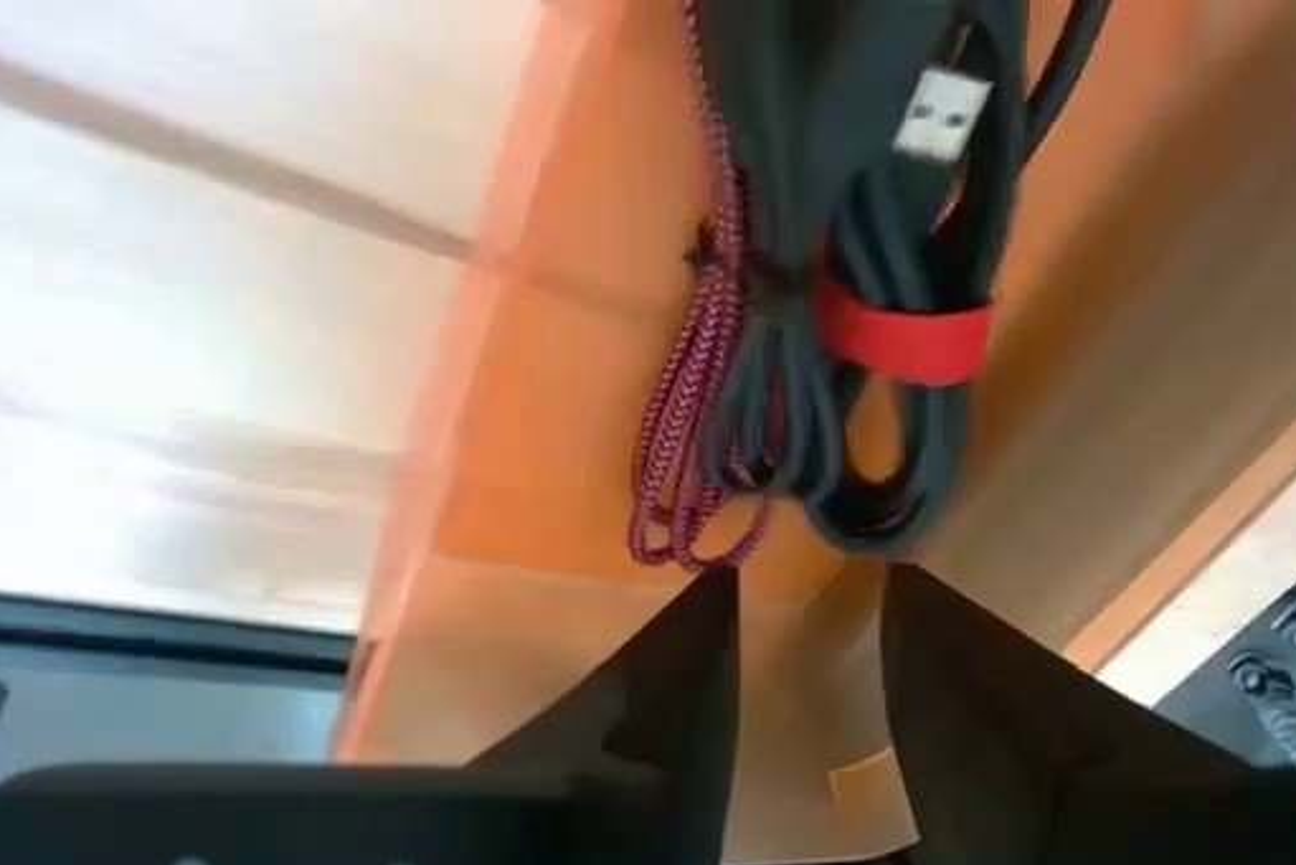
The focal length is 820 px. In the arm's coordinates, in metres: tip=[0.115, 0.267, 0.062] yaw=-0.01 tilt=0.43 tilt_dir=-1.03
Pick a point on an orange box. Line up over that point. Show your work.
Orange box: at (546, 381)
Spot straight below the gripper: (707, 332)
Gap right in the picture: about -0.032 m
Gap up in the picture: about -0.014 m
Picture right, in the arm's axes = (cos(yaw), sin(yaw)) = (cos(-0.01), sin(-0.01)) = (1.000, -0.010)
Picture up, in the arm's axes = (-sin(yaw), cos(yaw)) = (0.010, 1.000)
Move = gap right * picture right + gap up * picture up = -0.032 * (1.000, -0.010) + (-0.014) * (0.010, 1.000) = (-0.032, -0.014) m
Target = tip + move = (0.115, 0.267) + (-0.032, -0.014) = (0.083, 0.253) m
Distance to move = sqrt((-0.032)^2 + (-0.014)^2) = 0.035 m
Already lined up (within 0.02 m)? 0.035 >= 0.02, so no
